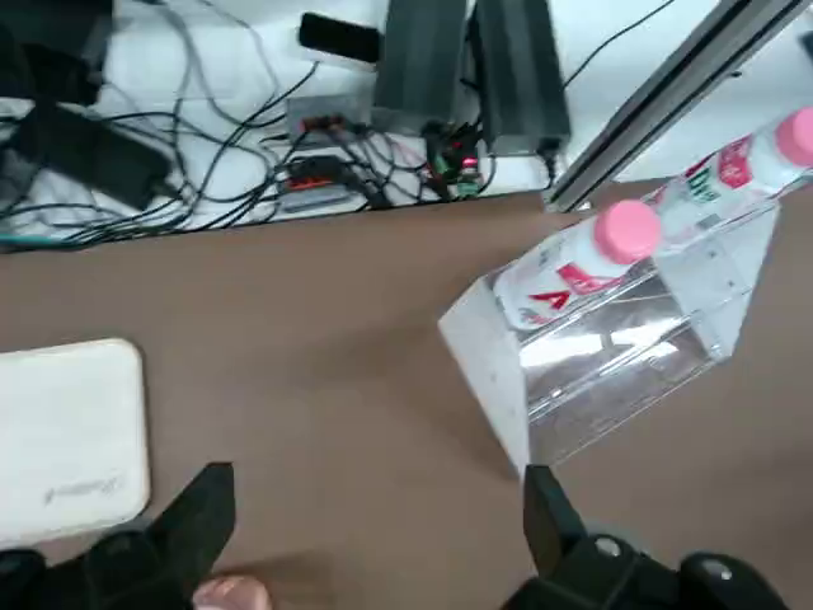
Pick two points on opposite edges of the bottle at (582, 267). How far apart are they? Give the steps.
Physical span ≈ 5.1 cm
Edges: (562, 231), (596, 292)
Span in pixels = sqrt((596 - 562)^2 + (292 - 231)^2) = 70 px
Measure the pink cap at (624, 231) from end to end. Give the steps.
Physical span ≈ 4.1 cm
Edges: (595, 231), (659, 231)
Span in pixels = 659 - 595 = 64 px
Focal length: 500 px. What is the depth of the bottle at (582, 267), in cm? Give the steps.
Depth = focal length * physical span / span in pixels = 500 * 5.1 / 70 = 36.4 cm
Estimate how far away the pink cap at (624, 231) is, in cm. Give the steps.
Depth = focal length * physical span / span in pixels = 500 * 4.1 / 64 = 32.0 cm
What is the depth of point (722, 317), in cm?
67.0
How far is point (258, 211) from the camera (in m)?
0.693
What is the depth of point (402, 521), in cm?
61.9
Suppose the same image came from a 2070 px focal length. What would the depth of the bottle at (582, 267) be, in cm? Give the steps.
Depth = focal length * physical span / span in pixels = 2070 * 5.1 / 70 = 150.8 cm
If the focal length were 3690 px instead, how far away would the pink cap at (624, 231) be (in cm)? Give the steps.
Depth = focal length * physical span / span in pixels = 3690 * 4.1 / 64 = 236.4 cm
